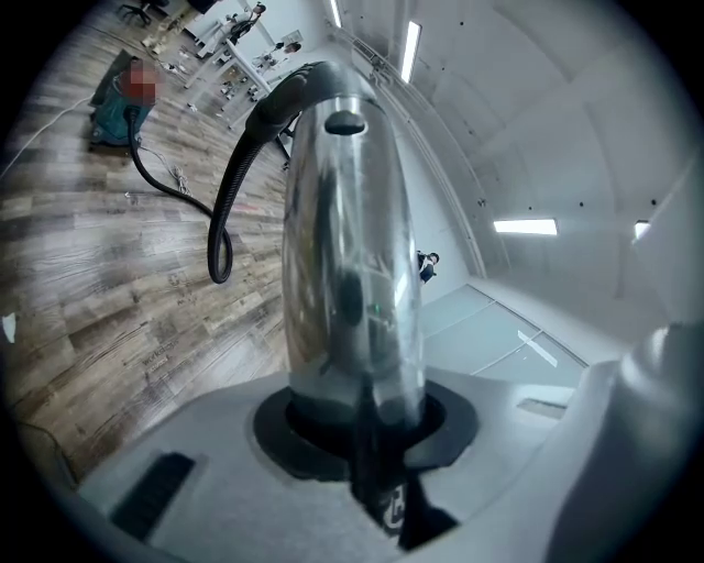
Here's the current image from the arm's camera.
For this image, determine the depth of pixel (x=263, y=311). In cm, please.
105.2
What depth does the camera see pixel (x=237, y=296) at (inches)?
35.4
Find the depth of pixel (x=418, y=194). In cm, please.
325.5
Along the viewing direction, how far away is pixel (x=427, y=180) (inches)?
124.7
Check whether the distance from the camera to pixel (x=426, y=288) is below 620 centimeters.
Yes
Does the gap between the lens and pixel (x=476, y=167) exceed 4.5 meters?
No
